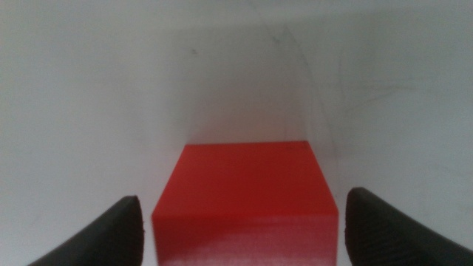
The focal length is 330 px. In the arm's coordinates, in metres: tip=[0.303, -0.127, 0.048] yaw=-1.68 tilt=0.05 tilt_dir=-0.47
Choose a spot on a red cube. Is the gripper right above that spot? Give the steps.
Red cube: at (247, 196)
Spot straight below the gripper: (247, 220)
Gap right in the picture ≈ 0.000 m
Gap up in the picture ≈ 0.013 m
Picture right, in the arm's axes = (cos(yaw), sin(yaw)) = (cos(-1.68), sin(-1.68)) = (-0.109, -0.994)
Picture up, in the arm's axes = (-sin(yaw), cos(yaw)) = (0.994, -0.109)
Move = gap right * picture right + gap up * picture up = 0.000 * (-0.109, -0.994) + 0.013 * (0.994, -0.109) = (0.013, -0.001) m
Goal = tip + move = (0.303, -0.127) + (0.013, -0.001) = (0.316, -0.128) m
Distance to move = sqrt(0.013^2 + (-0.001)^2) = 0.013 m
Lined up (within 0.02 m)? 0.013 < 0.02, so yes
